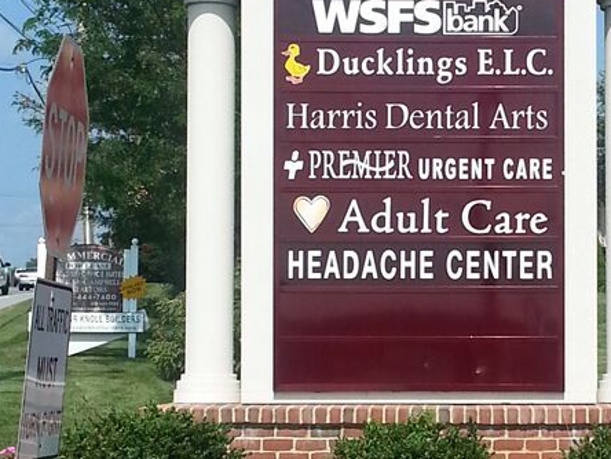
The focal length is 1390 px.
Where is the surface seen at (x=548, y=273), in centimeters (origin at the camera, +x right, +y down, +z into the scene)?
(172, 31, 978)

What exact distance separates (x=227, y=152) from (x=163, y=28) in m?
11.4

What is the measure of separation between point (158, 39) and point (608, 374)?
1280cm

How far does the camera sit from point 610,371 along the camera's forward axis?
32.2 ft

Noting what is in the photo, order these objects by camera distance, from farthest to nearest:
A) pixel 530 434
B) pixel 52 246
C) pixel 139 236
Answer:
pixel 139 236 > pixel 530 434 > pixel 52 246

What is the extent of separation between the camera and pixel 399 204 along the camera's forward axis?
32.4 ft

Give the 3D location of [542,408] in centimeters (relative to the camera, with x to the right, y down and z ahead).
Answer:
(164, 124, 961)

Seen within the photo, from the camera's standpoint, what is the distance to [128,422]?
9.06m

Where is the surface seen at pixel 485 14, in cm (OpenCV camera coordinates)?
(129, -154, 989)

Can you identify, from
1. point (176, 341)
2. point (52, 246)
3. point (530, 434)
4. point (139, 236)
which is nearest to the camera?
point (52, 246)

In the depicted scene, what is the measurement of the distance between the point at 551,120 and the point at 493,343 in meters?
1.63

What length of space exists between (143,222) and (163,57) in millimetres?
2588

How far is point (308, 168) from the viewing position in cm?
994

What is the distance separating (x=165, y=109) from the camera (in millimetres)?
20604

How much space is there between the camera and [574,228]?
974 cm

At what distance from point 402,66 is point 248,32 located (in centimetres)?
114

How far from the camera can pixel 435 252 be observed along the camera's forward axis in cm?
984

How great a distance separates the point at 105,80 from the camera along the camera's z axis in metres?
20.8

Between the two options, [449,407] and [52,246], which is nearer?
[52,246]

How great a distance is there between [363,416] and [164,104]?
11574mm

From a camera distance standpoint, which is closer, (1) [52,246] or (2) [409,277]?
(1) [52,246]

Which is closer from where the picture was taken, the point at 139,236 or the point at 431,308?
the point at 431,308

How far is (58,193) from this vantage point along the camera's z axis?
19.1ft
